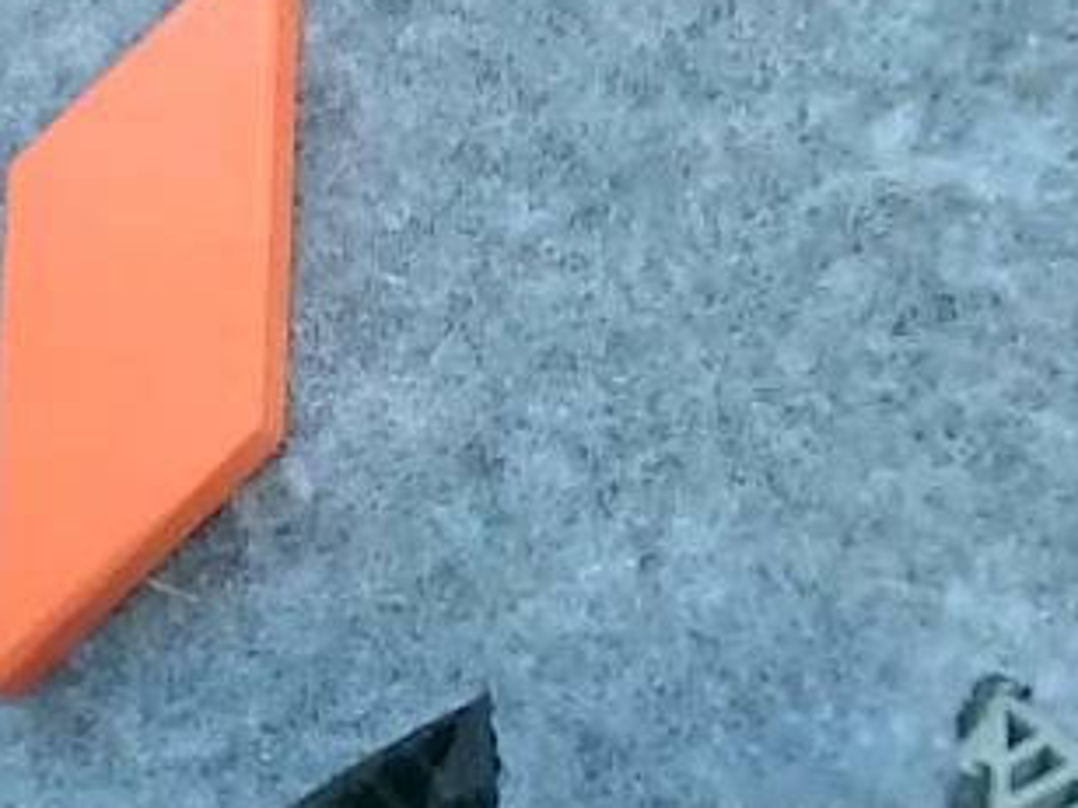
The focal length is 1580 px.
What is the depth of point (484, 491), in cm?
14.2
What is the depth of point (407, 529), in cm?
14.2
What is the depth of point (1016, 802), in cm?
10.3
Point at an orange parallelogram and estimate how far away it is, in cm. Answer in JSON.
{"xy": [148, 208], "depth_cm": 14.2}
